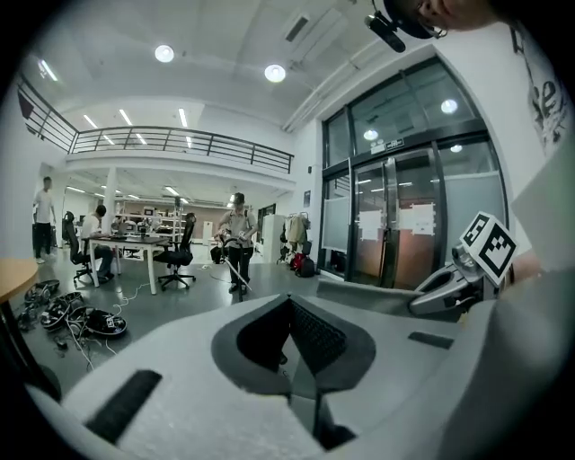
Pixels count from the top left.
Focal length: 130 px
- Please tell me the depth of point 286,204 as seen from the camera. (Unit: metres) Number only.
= 5.08
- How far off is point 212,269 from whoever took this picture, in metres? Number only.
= 2.97
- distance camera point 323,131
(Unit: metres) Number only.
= 3.60
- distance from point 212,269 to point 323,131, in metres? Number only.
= 5.03
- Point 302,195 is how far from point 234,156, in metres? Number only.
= 2.39
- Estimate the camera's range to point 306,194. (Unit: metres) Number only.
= 3.73
